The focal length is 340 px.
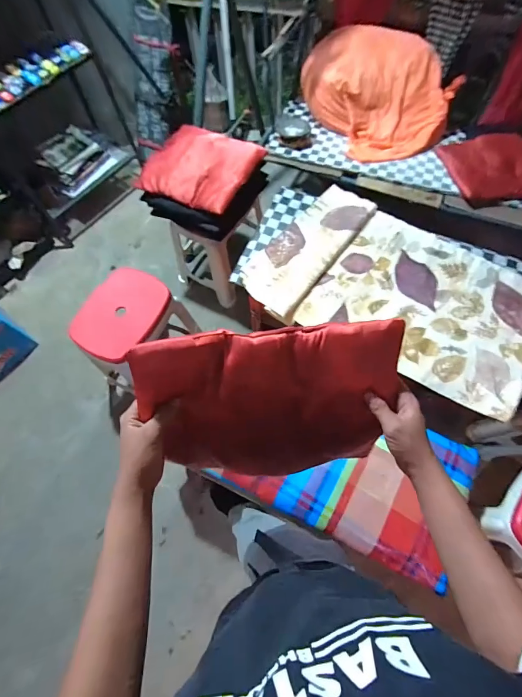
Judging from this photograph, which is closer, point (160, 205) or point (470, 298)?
point (470, 298)

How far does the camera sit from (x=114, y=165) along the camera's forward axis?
1.703 metres

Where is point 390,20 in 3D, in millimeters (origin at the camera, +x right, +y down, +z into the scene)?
(511, -1296, 1358)

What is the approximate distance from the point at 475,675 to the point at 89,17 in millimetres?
2120

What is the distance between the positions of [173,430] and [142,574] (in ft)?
0.546

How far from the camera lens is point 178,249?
1.461 meters

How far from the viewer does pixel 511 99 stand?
52.77 inches

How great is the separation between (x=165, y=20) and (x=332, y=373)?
1.919 meters

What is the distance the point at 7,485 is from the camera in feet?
4.103

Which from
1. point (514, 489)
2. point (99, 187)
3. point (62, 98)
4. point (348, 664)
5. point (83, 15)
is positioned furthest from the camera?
point (99, 187)

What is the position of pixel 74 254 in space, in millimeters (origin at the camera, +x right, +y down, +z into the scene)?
(-926, -470, 1706)

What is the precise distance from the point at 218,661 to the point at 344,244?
105.5cm

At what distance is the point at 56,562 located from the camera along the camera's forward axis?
4.047 ft

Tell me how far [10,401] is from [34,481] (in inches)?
13.71

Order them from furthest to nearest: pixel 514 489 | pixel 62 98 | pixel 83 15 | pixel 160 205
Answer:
pixel 62 98 > pixel 83 15 > pixel 160 205 > pixel 514 489

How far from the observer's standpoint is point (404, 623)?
286 millimetres

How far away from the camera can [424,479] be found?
428 millimetres

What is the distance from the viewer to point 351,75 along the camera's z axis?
1329mm

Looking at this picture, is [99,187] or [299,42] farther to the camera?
[99,187]

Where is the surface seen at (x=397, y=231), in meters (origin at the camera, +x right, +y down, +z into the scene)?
(0.454, -0.390, 1.138)

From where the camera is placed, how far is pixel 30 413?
1.363m

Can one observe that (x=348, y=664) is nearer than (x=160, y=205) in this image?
Yes

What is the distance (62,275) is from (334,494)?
156.3cm
